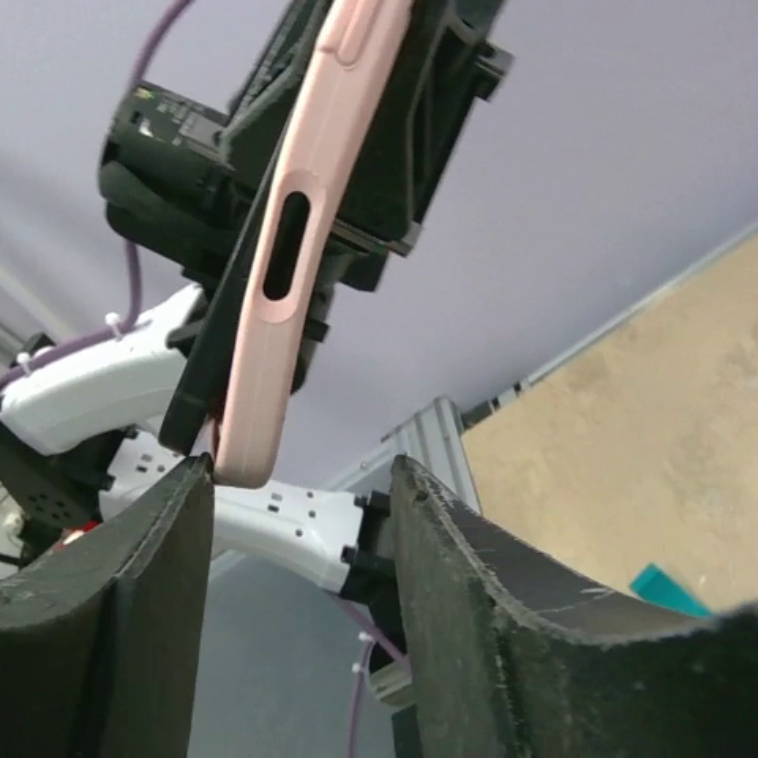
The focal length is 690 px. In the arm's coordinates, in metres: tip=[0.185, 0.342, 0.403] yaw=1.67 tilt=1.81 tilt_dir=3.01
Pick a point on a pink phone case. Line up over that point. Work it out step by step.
Pink phone case: pixel (337, 101)
Going straight down, the gripper lands at: (300, 509)
Offset right in the image: about 0.060 m
Offset up in the image: about 0.004 m
Image right, in the arm's axes = (cos(yaw), sin(yaw)) = (cos(1.67), sin(1.67)) = (-0.099, 0.995)
Image up, in the arm's axes = (-sin(yaw), cos(yaw)) = (-0.995, -0.099)
Move = offset right * image right + offset up * image up = 0.060 * (-0.099, 0.995) + 0.004 * (-0.995, -0.099) = (-0.010, 0.059) m
New position = tip + move = (0.185, 0.342) + (-0.010, 0.059) = (0.175, 0.401) m
Length of the move = sqrt((-0.010)^2 + 0.059^2) = 0.060 m
Lined up before moving (within 0.02 m)? 0.060 >= 0.02, so no
